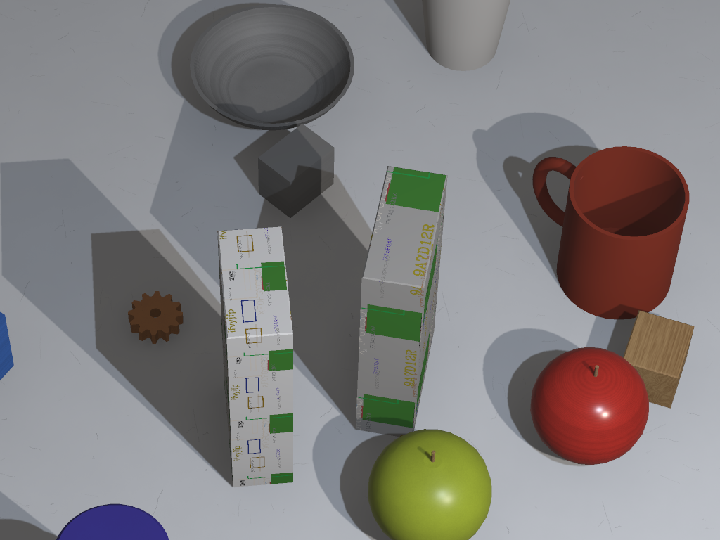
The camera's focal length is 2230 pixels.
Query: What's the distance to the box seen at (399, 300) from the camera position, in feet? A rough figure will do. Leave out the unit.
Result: 5
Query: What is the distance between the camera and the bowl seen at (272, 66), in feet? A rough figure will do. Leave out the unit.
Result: 6
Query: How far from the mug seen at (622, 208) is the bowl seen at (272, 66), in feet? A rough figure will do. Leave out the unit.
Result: 1
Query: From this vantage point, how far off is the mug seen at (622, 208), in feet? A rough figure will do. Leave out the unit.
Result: 5
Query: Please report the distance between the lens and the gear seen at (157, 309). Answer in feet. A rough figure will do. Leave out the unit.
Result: 5
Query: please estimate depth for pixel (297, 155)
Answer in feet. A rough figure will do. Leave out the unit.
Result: 5
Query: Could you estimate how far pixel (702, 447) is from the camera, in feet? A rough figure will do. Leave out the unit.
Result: 5
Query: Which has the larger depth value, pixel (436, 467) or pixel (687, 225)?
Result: pixel (687, 225)
